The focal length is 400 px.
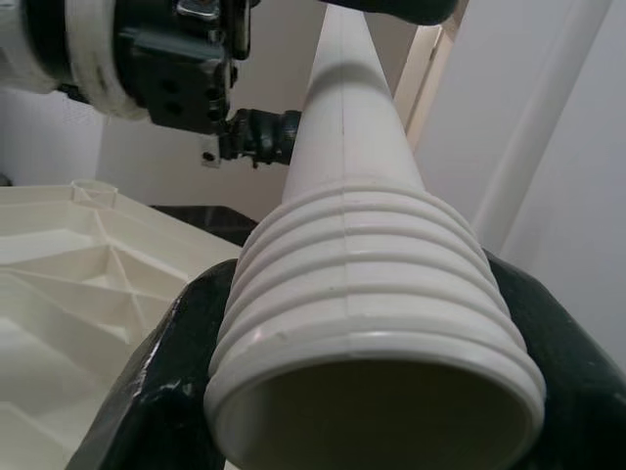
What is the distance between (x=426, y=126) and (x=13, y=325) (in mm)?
547

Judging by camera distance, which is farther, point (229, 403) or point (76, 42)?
point (76, 42)

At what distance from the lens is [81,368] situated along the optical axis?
273mm

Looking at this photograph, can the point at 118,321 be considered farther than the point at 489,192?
No

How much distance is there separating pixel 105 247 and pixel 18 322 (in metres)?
0.142

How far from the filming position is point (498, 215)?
0.529 meters

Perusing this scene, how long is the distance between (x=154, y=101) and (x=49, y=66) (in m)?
0.038

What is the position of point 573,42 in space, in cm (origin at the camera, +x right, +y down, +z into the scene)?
(33.2, -23.6, 49.4)

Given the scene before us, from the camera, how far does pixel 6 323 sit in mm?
292

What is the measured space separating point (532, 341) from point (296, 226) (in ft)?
0.133

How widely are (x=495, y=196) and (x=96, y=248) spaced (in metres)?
0.498

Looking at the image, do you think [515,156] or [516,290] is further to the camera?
[515,156]

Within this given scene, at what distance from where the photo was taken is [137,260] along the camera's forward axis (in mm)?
427

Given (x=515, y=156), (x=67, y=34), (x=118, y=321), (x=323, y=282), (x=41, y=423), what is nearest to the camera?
(x=323, y=282)

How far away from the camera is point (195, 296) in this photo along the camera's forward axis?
0.224 feet

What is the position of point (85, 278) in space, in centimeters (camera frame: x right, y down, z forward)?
(-23.1, 5.0, 39.9)

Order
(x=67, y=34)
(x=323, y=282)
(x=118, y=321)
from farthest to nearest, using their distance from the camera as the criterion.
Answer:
(x=118, y=321)
(x=67, y=34)
(x=323, y=282)

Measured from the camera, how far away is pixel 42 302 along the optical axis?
321 mm

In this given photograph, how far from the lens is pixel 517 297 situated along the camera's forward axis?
0.215 feet

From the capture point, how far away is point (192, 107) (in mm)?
135

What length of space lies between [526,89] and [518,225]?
0.181 meters

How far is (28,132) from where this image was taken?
81.7cm

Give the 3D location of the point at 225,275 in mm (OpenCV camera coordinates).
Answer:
(-16, 9, 73)
